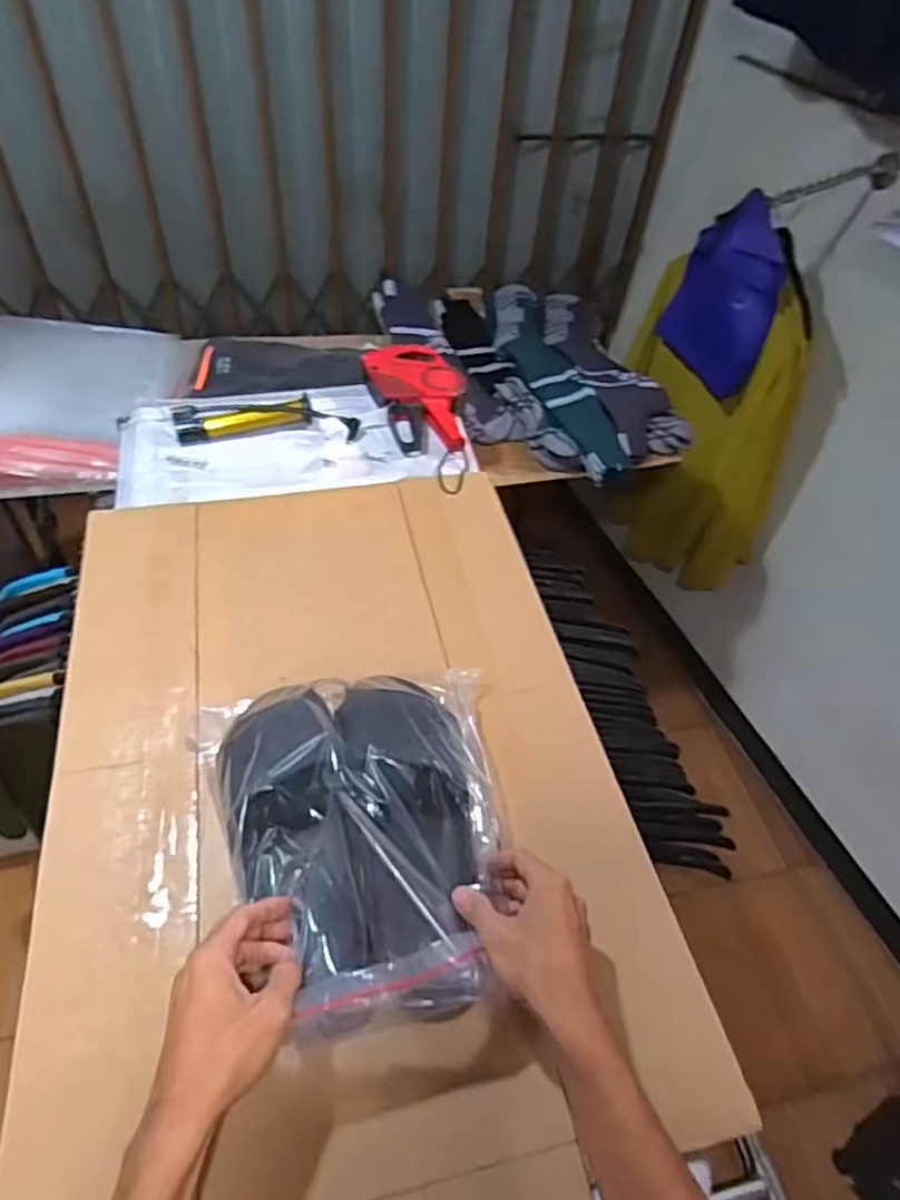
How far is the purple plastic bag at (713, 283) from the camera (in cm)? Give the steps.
Edge pixels: (769, 201), (689, 370)
Physical size: about 36.2 cm
Size in the image = sqrt((769 - 689)^2 + (370 - 201)^2) = 187 px
Focal length: about 720 px
Depth = focal length * physical size / size in the image = 720 * 36.2 / 187 = 139.4 cm
